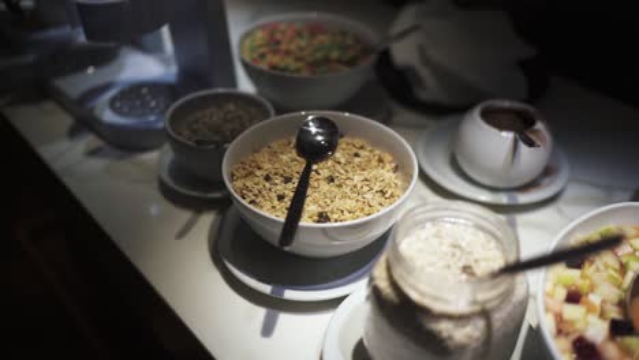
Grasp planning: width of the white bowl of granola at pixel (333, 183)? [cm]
21.8

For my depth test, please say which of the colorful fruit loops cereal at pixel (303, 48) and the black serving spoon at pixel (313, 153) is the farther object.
colorful fruit loops cereal

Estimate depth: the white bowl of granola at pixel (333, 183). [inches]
32.6

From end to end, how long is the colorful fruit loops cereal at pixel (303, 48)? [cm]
19.1

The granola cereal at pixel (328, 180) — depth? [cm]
83.0

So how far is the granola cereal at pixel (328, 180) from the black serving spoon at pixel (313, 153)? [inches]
1.4

